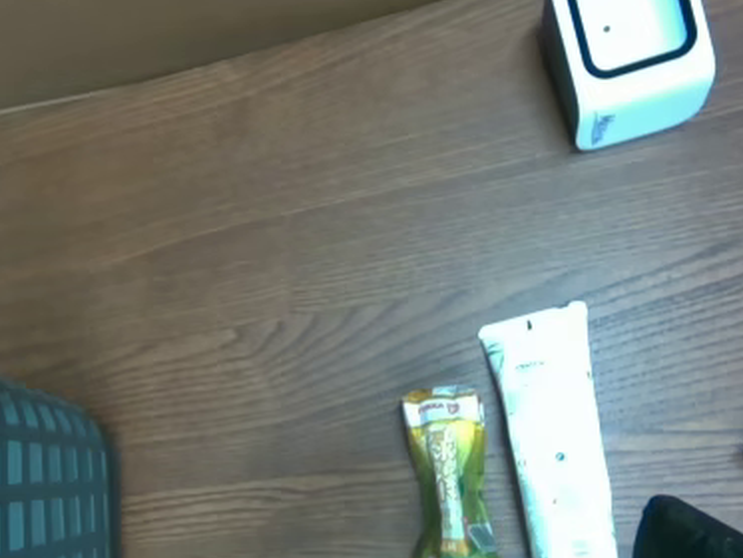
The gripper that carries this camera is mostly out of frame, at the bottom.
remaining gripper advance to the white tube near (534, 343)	31.8 cm
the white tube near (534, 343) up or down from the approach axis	down
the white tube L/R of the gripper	right
